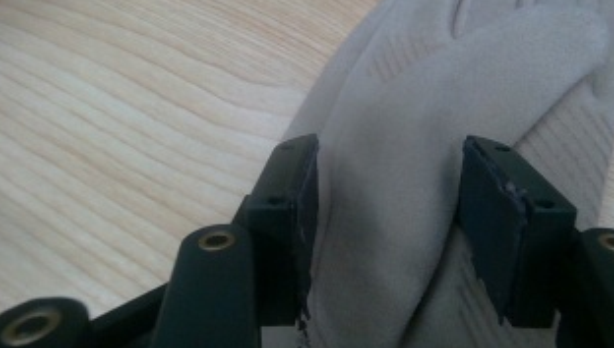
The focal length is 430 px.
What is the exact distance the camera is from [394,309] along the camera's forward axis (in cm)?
8.1

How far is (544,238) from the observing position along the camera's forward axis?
0.06 metres

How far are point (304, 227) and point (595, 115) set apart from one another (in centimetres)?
7.3

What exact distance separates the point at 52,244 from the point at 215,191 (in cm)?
4.7

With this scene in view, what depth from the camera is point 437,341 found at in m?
0.08

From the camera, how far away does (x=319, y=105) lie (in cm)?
11.8

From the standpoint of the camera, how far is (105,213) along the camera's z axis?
0.422ft

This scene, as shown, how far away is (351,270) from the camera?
87 mm

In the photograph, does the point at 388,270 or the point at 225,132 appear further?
the point at 225,132

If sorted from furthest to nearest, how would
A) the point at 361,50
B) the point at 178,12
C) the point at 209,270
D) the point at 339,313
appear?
the point at 178,12 > the point at 361,50 > the point at 339,313 > the point at 209,270

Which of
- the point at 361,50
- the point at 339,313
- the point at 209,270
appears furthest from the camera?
the point at 361,50

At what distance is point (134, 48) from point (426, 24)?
10.5cm

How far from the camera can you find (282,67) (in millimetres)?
144

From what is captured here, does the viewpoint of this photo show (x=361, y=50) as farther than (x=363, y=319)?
Yes

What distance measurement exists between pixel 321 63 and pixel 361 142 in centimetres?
5.3

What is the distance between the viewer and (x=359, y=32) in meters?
0.14

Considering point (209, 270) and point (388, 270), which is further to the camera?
point (388, 270)

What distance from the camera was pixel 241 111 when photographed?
13.8 centimetres

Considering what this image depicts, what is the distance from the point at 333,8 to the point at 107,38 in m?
0.09

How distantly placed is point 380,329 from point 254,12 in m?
0.12

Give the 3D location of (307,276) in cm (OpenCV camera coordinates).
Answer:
(0.0, 1.8, 7.9)

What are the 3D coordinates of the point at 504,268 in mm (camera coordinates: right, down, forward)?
(33, 16, 69)

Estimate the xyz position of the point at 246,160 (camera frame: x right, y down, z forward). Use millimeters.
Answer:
(-17, -4, 129)
